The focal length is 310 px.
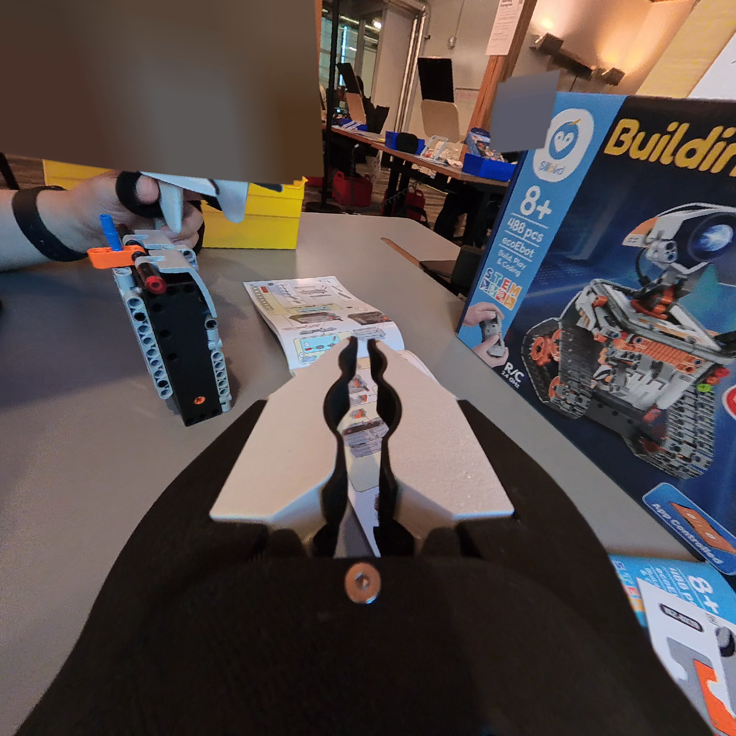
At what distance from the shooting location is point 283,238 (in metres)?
0.478

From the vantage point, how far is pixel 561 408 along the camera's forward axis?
26.7 cm

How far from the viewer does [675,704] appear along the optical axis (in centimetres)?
4.2

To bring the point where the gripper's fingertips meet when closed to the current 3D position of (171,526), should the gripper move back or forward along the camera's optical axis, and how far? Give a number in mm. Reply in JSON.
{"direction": "back", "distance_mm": 91}

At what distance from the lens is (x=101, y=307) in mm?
301

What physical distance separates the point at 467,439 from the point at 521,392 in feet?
0.830

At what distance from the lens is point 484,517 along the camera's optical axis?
64 millimetres

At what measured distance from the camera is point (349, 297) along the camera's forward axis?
1.302 feet

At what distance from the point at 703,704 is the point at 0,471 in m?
0.374

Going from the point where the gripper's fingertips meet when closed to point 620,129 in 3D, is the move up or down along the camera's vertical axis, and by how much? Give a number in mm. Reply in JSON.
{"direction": "up", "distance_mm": 139}

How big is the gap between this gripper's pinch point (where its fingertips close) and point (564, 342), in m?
0.192

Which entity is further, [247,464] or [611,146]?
[611,146]

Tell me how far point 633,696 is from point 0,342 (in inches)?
15.26

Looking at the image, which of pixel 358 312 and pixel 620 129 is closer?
pixel 620 129

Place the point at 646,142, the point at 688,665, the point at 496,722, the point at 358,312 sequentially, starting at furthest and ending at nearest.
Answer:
1. the point at 358,312
2. the point at 646,142
3. the point at 688,665
4. the point at 496,722

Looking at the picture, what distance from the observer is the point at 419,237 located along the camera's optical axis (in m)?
0.687

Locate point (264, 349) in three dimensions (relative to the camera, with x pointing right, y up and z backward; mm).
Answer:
(-99, 18, -294)

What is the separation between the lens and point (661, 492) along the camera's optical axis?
8.33 inches

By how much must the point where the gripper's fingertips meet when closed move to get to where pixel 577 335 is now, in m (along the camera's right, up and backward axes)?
(0.166, 0.013, -0.090)

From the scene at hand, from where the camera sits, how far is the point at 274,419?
0.089 m

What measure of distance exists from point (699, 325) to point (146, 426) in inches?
13.77

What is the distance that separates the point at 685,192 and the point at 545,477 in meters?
0.214

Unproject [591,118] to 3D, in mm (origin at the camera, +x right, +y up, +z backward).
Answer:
(152, 170, -210)

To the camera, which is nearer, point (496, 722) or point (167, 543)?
point (496, 722)

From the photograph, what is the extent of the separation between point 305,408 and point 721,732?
0.233m

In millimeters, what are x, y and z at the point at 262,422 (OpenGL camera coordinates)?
(-30, -15, -88)

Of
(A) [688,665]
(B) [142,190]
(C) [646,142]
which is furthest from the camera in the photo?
(B) [142,190]
